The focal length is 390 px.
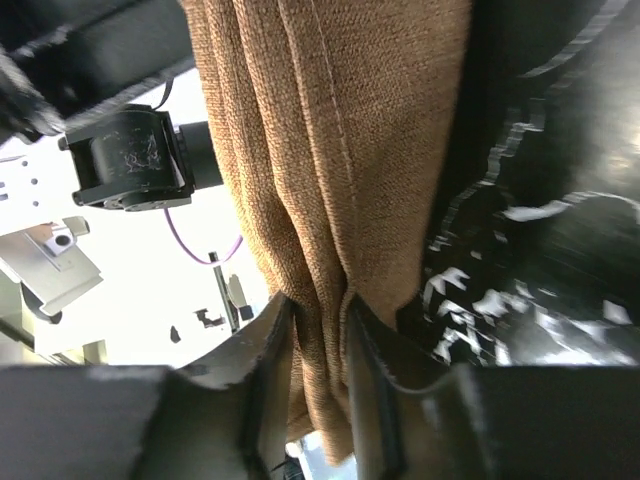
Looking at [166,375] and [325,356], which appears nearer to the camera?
[166,375]

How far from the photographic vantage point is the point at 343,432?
169mm

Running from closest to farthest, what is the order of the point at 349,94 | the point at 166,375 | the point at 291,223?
the point at 166,375
the point at 349,94
the point at 291,223

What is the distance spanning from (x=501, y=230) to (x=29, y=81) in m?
0.15

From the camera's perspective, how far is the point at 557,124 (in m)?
0.10

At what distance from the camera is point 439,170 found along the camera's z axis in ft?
0.45

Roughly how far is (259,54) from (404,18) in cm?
4.1

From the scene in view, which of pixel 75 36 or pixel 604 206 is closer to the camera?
pixel 604 206

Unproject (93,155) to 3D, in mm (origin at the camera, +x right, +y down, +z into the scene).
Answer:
(-189, -73, 319)

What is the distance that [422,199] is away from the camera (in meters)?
0.14

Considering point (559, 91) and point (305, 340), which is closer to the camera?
point (559, 91)

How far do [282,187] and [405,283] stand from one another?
0.07 meters

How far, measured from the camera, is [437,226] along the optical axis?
15.1 centimetres

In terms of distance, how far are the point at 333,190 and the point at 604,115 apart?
0.07 metres

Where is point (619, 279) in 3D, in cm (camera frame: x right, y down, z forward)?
(6.9, 0.8, 9.0)

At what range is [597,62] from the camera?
0.272 feet

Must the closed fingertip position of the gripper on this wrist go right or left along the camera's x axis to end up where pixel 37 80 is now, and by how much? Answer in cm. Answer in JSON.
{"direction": "left", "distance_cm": 8.4}

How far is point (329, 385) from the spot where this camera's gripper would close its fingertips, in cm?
3.7

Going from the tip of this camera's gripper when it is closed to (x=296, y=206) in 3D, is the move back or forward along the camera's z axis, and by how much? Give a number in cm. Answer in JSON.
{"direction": "back", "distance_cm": 2.7}

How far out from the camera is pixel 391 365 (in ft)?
0.24

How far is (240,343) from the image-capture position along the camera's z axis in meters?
0.09

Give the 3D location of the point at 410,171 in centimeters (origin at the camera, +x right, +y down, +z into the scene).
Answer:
(2.9, -2.4, 13.2)

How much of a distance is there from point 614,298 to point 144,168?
0.33 meters

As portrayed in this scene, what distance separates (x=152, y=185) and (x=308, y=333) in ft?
0.79

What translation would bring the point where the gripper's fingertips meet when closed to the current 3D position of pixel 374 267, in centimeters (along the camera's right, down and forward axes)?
(2.1, -1.1, -0.3)

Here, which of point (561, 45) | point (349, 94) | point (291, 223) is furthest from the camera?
point (291, 223)

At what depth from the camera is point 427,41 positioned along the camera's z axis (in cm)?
11.0
